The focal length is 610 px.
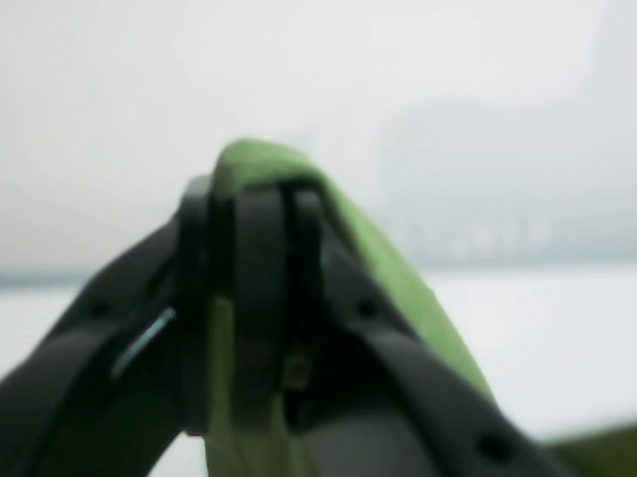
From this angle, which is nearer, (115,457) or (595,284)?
(115,457)

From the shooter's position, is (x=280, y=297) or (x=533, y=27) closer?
(x=280, y=297)

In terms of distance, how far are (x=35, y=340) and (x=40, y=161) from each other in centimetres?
16.6

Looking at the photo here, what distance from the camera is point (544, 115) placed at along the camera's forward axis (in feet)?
1.91

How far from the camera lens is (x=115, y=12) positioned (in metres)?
0.48

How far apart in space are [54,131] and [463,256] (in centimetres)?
41.7

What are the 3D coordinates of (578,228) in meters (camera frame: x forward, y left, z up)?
(0.643, -0.256, 0.009)

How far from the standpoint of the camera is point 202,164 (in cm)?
55.6

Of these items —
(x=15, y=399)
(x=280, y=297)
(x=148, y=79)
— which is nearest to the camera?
(x=15, y=399)

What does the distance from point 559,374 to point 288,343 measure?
0.44m

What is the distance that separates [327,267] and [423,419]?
0.03m

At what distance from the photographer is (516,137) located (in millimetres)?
588

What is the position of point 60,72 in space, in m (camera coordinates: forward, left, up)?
(0.499, 0.222, 0.143)

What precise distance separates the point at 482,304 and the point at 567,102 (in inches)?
7.72

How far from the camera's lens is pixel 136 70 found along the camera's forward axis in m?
0.51

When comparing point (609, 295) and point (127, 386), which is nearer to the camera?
point (127, 386)

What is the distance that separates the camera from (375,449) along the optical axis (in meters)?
0.08

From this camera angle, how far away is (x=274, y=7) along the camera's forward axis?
0.50 metres

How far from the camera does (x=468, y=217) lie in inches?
24.46

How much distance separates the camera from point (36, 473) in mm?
57

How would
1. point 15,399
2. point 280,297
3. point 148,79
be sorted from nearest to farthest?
point 15,399, point 280,297, point 148,79

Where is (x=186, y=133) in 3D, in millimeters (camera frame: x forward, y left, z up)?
(541, 121, 95)

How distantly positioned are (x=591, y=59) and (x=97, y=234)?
0.48 m
